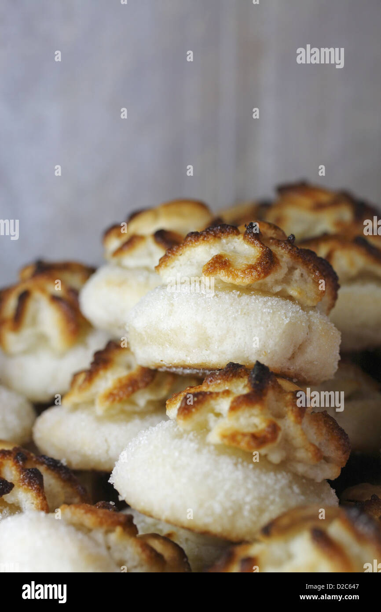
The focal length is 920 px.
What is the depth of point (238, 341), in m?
0.210
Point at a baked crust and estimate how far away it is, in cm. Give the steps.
Pixel: (261, 420)
Edges: (186, 389), (348, 455)
Size in the image = sqrt((348 - 186)^2 + (455 - 389)^2) = 175 px
Real size ≈ 3.8 cm
Depth = focal length * real size / size in the image = 920 * 3.8 / 175 = 20.0 cm
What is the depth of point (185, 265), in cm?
22.7
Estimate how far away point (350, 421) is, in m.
0.244
